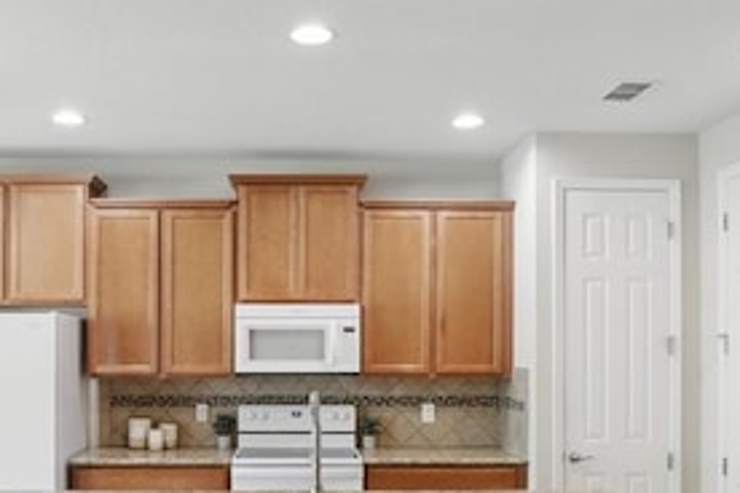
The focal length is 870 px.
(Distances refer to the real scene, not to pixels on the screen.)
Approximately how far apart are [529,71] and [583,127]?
112cm

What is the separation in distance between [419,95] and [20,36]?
1798mm

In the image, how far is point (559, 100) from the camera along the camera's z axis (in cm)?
436

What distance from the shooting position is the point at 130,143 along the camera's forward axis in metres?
4.98

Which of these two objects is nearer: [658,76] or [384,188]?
[658,76]

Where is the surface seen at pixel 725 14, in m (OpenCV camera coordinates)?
(1.24, -0.80, 3.30)

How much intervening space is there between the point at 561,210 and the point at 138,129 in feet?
7.73

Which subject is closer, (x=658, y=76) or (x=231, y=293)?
(x=658, y=76)

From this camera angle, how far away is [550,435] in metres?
4.74

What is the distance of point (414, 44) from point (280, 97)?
905 mm

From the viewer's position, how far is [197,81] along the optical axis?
3.90 m

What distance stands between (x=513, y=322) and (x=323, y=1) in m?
2.68

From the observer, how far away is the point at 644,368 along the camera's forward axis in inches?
191

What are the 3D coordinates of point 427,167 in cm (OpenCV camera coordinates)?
(34, -48, 559)

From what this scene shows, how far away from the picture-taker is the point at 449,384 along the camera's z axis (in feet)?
17.9

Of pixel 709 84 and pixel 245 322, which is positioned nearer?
pixel 709 84

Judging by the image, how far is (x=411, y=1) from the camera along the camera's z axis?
3.08 metres

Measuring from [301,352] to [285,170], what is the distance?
1180 mm

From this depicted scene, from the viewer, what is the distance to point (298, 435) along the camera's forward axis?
5165mm

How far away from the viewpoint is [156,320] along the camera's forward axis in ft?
16.4

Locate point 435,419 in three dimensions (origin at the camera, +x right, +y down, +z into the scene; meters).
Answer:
(0.40, 1.10, 5.42)
